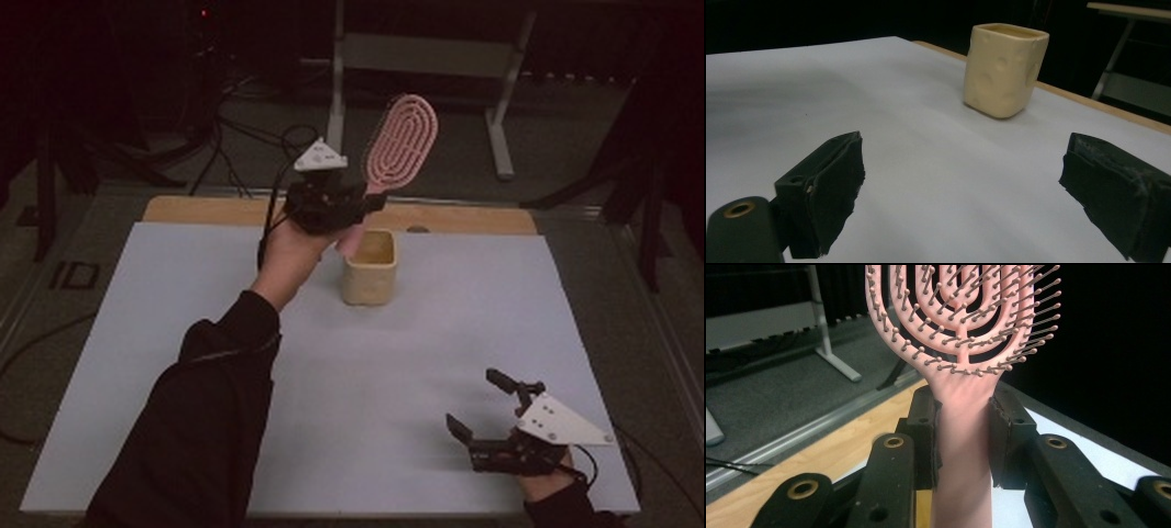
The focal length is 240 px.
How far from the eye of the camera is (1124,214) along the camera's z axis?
0.065m

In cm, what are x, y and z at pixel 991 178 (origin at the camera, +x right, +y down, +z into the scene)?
(5.3, 4.6, 23.4)

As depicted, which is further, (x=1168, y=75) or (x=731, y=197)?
(x=1168, y=75)

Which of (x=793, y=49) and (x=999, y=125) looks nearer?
(x=999, y=125)

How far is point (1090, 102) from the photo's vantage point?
1.525ft

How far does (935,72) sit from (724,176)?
35.6cm

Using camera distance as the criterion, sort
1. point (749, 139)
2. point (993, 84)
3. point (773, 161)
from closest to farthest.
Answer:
point (773, 161) < point (749, 139) < point (993, 84)

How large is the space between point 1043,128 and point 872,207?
24.5 cm

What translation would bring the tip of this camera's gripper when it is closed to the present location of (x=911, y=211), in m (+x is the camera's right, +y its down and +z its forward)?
(-0.030, 0.058, 0.081)

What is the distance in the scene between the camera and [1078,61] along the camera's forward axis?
1543 millimetres

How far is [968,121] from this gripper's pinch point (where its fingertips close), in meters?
0.216

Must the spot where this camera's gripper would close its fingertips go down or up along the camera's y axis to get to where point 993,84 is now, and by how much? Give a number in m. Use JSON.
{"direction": "up", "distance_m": 0.066}

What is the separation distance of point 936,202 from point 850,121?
0.163m

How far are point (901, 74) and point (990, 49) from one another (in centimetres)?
20.6

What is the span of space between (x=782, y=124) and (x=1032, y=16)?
5.019 ft

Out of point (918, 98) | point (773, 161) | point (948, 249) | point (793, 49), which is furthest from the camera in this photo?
point (793, 49)

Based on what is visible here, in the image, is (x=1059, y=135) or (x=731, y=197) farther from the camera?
(x=1059, y=135)

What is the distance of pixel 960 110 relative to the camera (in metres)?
0.350

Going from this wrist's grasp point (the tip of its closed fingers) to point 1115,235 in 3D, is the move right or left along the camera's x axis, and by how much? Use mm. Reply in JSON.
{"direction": "right", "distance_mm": 43}

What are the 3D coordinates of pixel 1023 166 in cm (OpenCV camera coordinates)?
(9.1, 3.7, 25.4)

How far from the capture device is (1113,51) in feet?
4.630

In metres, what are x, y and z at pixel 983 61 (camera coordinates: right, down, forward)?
(0.057, -0.089, 0.306)

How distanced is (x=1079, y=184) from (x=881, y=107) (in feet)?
0.936

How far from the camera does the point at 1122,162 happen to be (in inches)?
2.67

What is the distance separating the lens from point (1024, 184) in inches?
9.06

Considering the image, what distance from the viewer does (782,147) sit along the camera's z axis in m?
0.245

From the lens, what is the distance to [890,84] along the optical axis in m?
0.403
